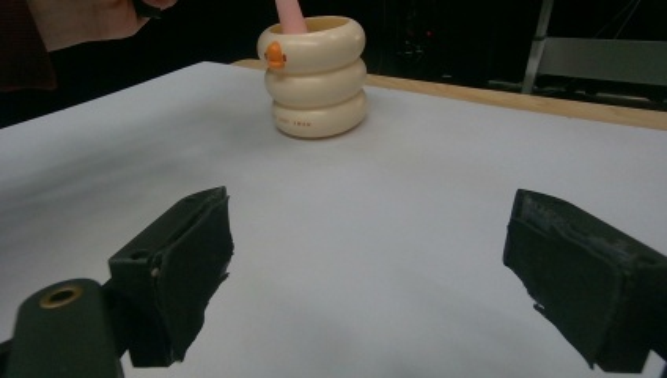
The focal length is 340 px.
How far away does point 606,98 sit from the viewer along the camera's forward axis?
1678 millimetres

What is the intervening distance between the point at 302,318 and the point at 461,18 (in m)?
1.923

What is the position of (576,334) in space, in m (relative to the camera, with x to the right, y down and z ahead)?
(0.050, 0.030, 0.070)

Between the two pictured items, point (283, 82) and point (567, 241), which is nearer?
point (567, 241)

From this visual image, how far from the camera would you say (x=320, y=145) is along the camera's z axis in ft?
1.089

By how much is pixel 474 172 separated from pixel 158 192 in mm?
263

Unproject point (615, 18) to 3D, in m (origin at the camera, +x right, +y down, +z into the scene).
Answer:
(1.183, -0.712, 1.422)

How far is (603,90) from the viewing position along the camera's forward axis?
1.688m

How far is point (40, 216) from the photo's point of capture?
280mm

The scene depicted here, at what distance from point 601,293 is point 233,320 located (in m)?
0.166

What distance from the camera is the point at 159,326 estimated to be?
66mm

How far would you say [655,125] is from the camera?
1.117 ft

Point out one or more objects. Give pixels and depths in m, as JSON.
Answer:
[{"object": "cup", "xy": [315, 74], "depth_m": 0.305}]

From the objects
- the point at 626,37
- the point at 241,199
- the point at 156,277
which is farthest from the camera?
the point at 626,37

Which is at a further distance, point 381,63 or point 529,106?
point 381,63

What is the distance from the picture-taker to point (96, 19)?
245 mm

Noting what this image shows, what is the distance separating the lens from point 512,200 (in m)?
0.239

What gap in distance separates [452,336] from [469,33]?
183.5 centimetres
